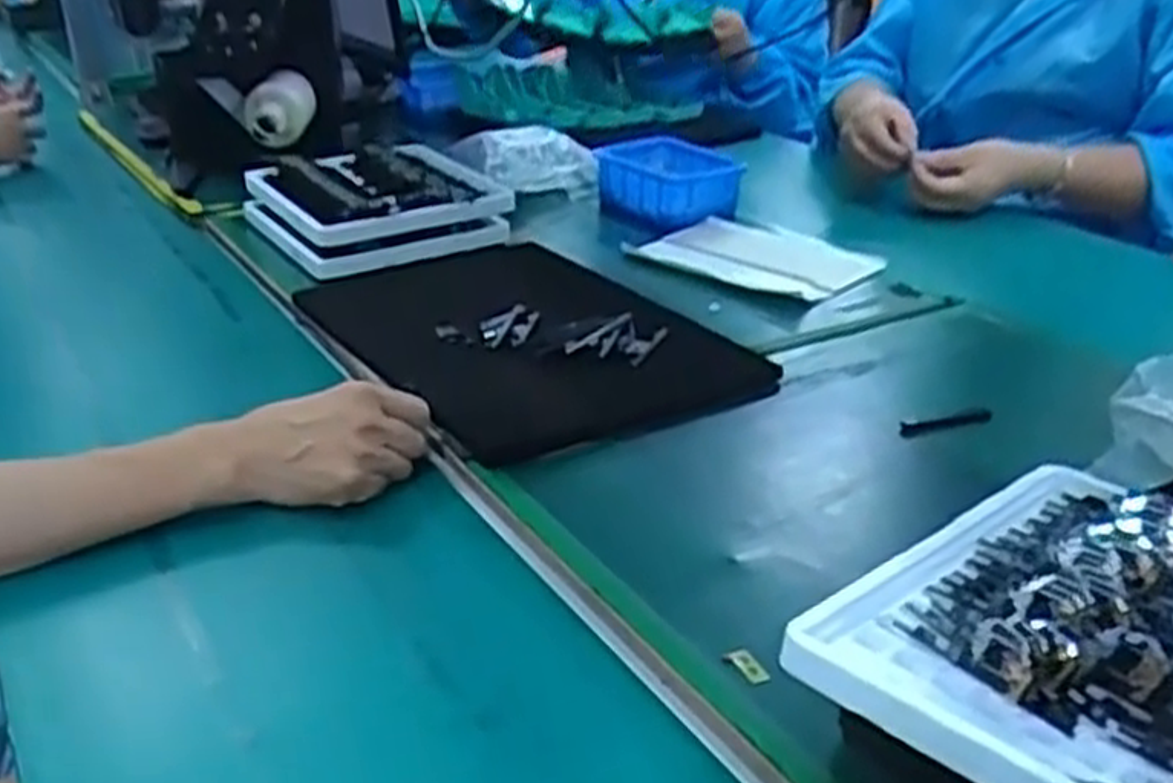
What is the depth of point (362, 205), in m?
1.085
